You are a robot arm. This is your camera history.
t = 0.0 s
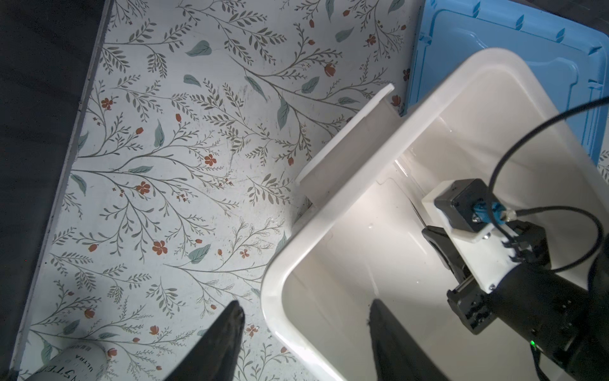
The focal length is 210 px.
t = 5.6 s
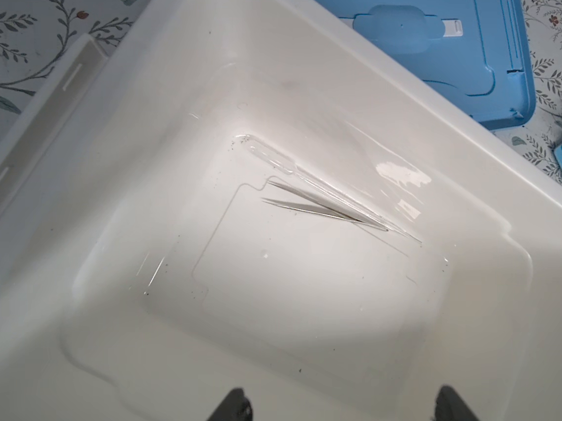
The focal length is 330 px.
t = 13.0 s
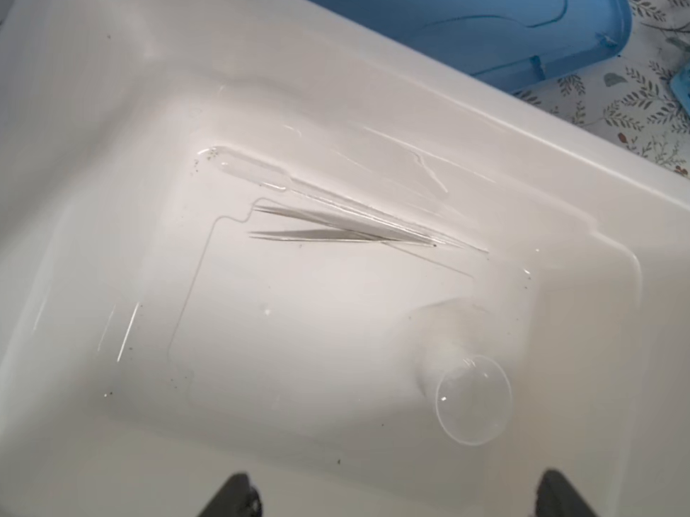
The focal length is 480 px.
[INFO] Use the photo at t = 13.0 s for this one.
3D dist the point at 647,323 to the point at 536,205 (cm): 9
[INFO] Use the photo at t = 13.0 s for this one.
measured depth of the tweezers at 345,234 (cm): 35
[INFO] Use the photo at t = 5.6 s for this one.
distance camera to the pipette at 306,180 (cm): 34
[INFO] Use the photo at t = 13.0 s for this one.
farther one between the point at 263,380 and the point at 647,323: point at 263,380
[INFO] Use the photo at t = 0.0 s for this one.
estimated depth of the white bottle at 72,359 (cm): 25
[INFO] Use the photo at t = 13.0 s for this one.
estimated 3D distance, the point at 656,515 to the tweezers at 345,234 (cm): 24
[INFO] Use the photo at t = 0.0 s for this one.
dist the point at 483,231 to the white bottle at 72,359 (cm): 45
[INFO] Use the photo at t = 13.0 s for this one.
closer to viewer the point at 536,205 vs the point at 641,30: point at 536,205
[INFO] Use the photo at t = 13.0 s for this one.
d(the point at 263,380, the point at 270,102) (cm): 18
